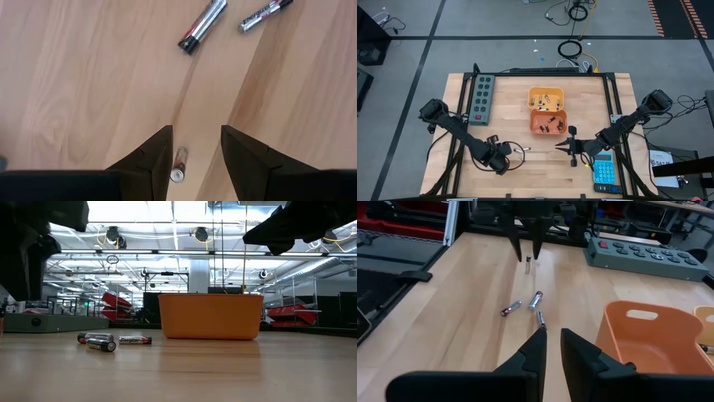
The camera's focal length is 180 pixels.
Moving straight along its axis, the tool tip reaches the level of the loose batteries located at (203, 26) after 2.4 in.
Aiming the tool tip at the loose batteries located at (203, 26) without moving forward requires 0.3 in right and 2.5 in up.
